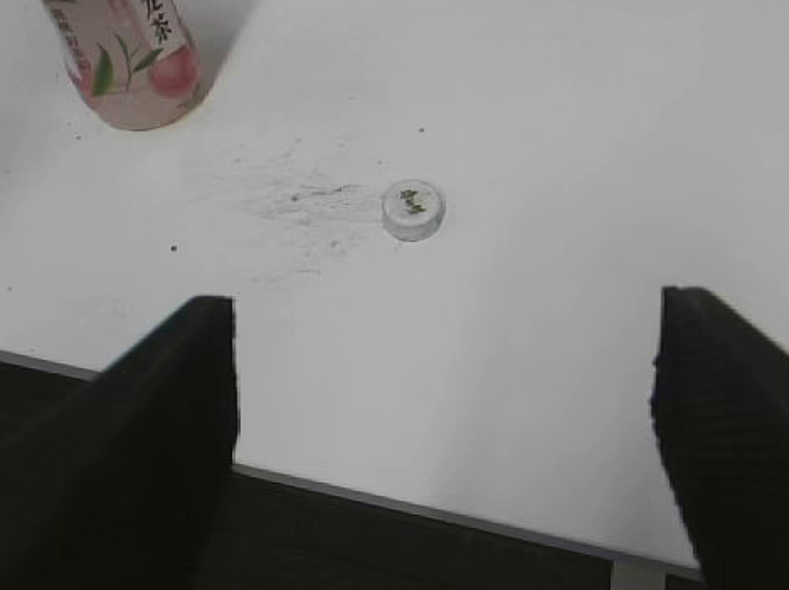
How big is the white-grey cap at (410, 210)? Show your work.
Physical span ~ 3.0 cm
Edge pixels: (382, 210), (444, 210)
Span in the image = 444 - 382 = 62 px
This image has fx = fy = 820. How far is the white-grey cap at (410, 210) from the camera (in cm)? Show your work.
Distance = focal length * physical span / span in the image = 820 * 3.0 / 62 = 39.7 cm
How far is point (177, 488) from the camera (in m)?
0.10
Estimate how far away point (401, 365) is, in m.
0.36
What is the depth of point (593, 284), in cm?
38.0
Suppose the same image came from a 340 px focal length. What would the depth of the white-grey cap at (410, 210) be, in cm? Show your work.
Distance = focal length * physical span / span in the image = 340 * 3.0 / 62 = 16.5 cm
